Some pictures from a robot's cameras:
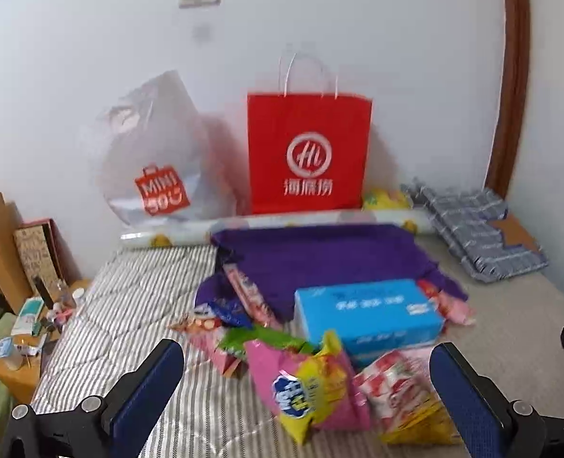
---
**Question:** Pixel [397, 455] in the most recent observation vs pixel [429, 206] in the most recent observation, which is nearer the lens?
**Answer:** pixel [397, 455] in the most recent observation

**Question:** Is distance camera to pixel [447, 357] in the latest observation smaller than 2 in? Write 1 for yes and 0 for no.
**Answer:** 0

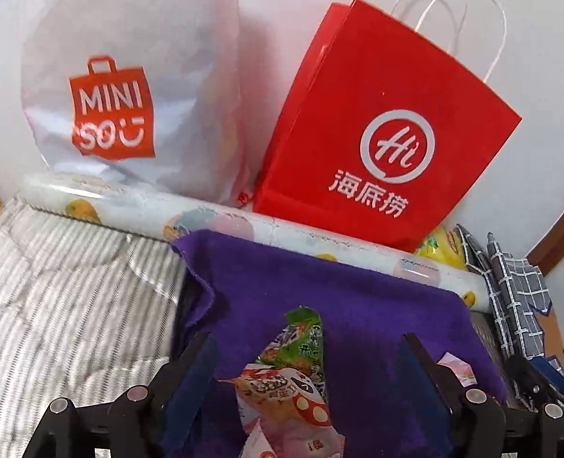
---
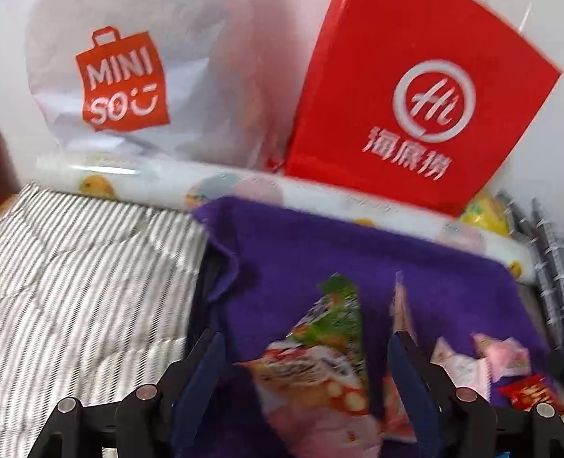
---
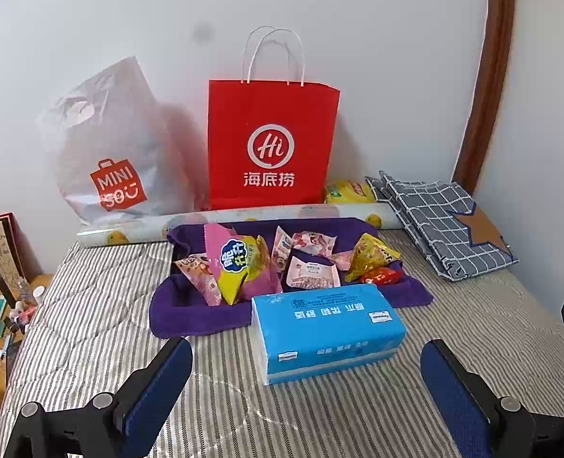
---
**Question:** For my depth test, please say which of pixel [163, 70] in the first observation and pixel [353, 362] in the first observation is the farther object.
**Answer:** pixel [163, 70] in the first observation

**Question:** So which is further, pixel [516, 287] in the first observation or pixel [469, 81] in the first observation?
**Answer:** pixel [469, 81] in the first observation

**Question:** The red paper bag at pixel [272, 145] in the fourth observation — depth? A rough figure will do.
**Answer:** approximately 20 in

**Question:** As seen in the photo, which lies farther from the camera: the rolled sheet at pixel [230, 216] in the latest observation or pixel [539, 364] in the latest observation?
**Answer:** the rolled sheet at pixel [230, 216] in the latest observation

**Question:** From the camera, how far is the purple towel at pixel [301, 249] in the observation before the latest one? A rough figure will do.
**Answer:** approximately 10 in

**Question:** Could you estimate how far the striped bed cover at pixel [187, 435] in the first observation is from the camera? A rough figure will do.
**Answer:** approximately 8 in

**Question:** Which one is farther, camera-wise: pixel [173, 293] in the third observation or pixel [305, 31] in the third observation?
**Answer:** pixel [305, 31] in the third observation

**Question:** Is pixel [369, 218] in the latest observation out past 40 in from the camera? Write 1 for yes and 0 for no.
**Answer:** 0

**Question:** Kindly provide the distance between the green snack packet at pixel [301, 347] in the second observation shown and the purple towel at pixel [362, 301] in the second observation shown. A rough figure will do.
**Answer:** approximately 6 in

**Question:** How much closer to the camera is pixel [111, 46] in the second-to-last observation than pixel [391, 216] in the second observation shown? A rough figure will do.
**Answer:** 6 in

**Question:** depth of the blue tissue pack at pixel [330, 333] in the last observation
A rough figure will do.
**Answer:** approximately 11 in

